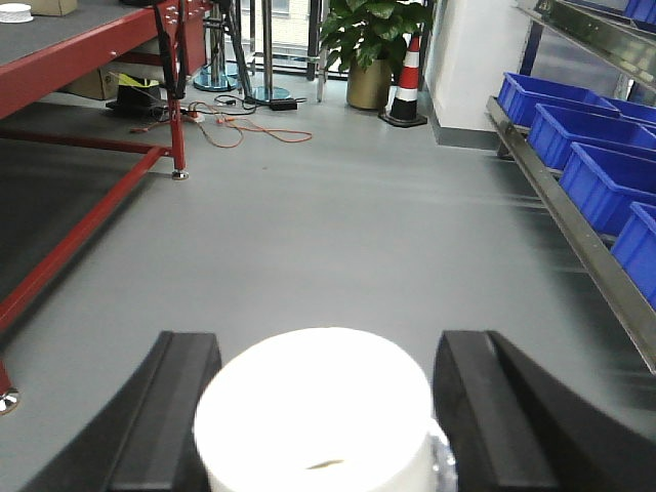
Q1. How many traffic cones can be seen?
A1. Just one

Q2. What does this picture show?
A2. A gripper holds a white round object above a grey floor, with a red-framed table on the left, blue bins on metal shelving on the right, and a potted plant and a traffic cone at the back.

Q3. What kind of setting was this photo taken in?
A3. It was taken indoors, in a workspace with a smooth grey floor.

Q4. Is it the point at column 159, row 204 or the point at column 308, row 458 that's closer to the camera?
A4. the point at column 308, row 458

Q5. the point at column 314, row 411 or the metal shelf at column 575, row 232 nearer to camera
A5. the point at column 314, row 411

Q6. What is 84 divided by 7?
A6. It's 12

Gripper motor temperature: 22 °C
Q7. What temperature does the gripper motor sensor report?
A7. The gripper motor is at 22 °C.

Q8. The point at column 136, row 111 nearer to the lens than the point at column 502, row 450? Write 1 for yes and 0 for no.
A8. 0

